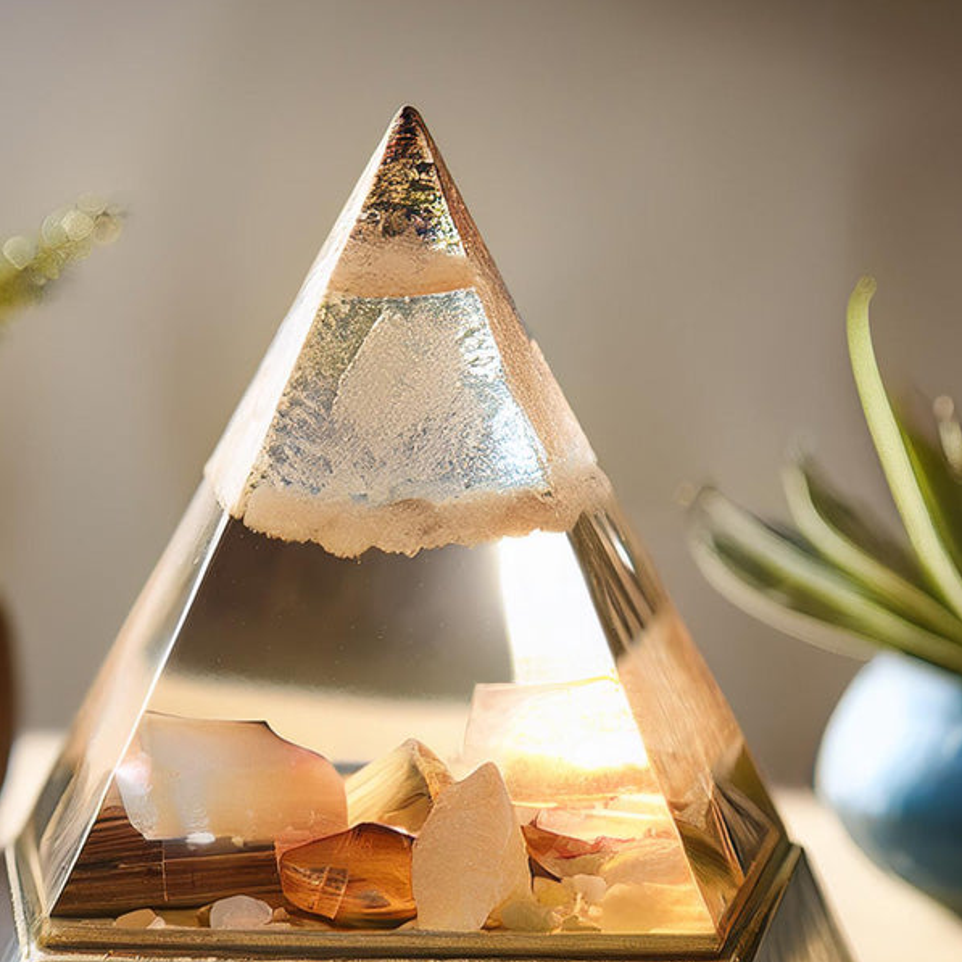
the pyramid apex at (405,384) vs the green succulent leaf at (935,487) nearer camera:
The pyramid apex.
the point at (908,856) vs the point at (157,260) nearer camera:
The point at (908,856).
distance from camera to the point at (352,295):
0.28m.
